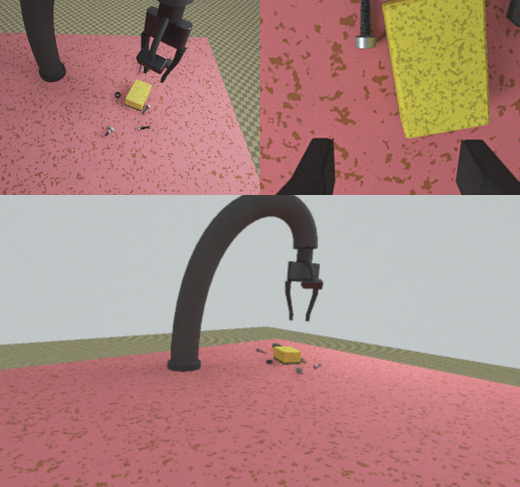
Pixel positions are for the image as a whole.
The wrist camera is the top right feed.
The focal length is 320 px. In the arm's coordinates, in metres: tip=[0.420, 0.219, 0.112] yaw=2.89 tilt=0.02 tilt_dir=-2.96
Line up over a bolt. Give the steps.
Bolt: pixel (365, 23)
Where the gripper would land: (379, 72)
Error right in the picture ≈ -0.010 m
Error up in the picture ≈ 0.037 m
Picture right, in the arm's axes = (cos(yaw), sin(yaw)) = (cos(2.89), sin(2.89)) = (-0.969, 0.249)
Picture up, in the arm's axes = (-sin(yaw), cos(yaw)) = (-0.249, -0.969)
Move = error right * picture right + error up * picture up = -0.010 * (-0.969, 0.249) + 0.037 * (-0.249, -0.969) = (0.000, -0.038) m
Goal = tip + move = (0.420, 0.219) + (0.000, -0.038) = (0.420, 0.181) m
Distance to move = sqrt(0.000^2 + (-0.038)^2) = 0.038 m
Lined up before the move (within 0.02 m)? 0.038 >= 0.02, so no
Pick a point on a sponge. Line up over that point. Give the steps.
Sponge: pixel (439, 60)
Where the gripper would land: (379, 72)
Error right in the picture ≈ 0.035 m
Error up in the picture ≈ 0.018 m
Picture right, in the arm's axes = (cos(yaw), sin(yaw)) = (cos(2.89), sin(2.89)) = (-0.969, 0.249)
Picture up, in the arm's axes = (-sin(yaw), cos(yaw)) = (-0.249, -0.969)
Move = error right * picture right + error up * picture up = 0.035 * (-0.969, 0.249) + 0.018 * (-0.249, -0.969) = (-0.038, -0.009) m
Goal = tip + move = (0.420, 0.219) + (-0.038, -0.009) = (0.382, 0.210) m
Distance to move = sqrt((-0.038)^2 + (-0.009)^2) = 0.039 m
Lined up before the move (within 0.02 m)? 0.039 >= 0.02, so no
